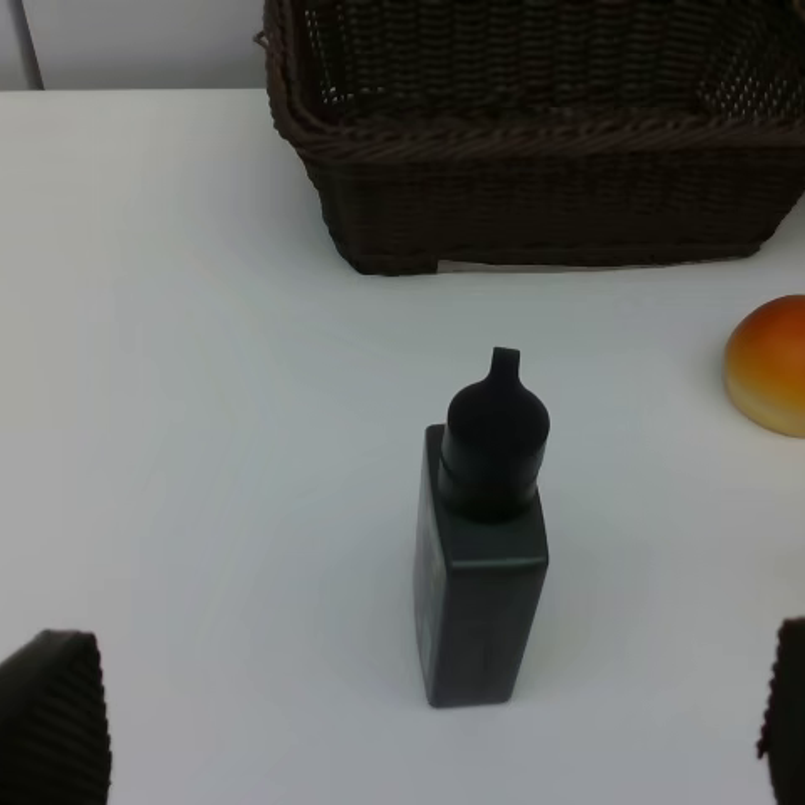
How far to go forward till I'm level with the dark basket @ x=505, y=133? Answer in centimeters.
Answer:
About 36.2 cm.
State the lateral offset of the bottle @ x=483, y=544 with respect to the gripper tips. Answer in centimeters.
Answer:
About 1.9 cm right.
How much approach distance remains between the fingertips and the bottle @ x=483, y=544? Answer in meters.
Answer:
Around 0.154 m forward.
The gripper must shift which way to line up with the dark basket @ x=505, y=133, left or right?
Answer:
It's right for the dark basket @ x=505, y=133.
